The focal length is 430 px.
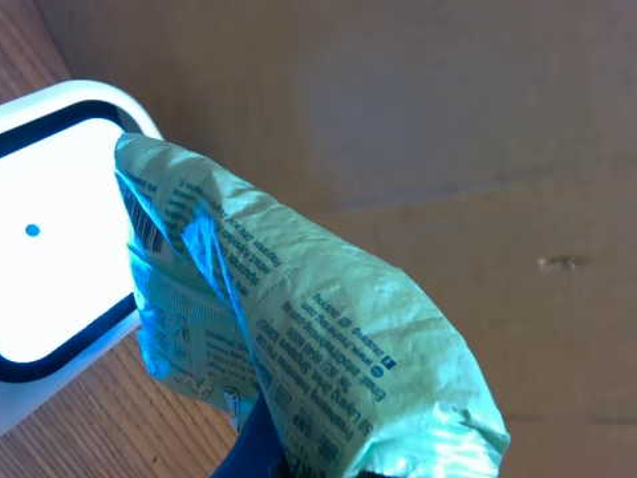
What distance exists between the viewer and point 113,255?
0.160 metres

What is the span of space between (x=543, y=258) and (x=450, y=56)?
0.104 metres

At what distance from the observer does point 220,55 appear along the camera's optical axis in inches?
8.88

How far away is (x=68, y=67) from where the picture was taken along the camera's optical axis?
239mm

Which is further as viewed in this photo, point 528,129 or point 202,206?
point 528,129

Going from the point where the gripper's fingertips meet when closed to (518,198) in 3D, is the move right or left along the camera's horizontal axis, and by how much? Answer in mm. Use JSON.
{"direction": "right", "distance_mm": 89}

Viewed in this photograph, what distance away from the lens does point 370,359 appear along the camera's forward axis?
0.065 m

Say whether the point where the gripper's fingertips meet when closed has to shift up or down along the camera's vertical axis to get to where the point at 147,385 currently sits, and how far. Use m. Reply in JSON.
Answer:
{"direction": "down", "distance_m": 0.050}

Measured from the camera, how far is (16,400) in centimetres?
14.1

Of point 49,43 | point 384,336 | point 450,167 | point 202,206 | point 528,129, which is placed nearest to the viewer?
point 384,336

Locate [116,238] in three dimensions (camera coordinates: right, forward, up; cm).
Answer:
(-7.4, 16.1, 0.0)

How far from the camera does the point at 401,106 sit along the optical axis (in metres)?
0.200

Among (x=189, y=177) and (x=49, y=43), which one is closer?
(x=189, y=177)

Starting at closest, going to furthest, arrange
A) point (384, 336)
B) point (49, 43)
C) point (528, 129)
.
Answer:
point (384, 336) < point (528, 129) < point (49, 43)

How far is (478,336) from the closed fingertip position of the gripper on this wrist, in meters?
0.168

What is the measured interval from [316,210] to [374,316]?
176 mm

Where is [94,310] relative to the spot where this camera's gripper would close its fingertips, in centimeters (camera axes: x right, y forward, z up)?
(-8.4, 6.2, 0.9)

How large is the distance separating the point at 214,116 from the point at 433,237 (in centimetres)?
13.8

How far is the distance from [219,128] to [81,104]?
9.9 centimetres

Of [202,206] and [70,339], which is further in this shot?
[70,339]

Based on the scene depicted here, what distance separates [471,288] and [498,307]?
0.056ft

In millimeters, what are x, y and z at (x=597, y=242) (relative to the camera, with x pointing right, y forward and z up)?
(127, 189, -2)

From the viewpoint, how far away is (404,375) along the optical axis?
0.064 m

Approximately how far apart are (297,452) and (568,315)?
0.195m

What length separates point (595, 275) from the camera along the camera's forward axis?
0.644ft

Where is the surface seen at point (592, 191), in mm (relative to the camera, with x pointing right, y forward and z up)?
(119, 181, 21)

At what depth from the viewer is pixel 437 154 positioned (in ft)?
0.665
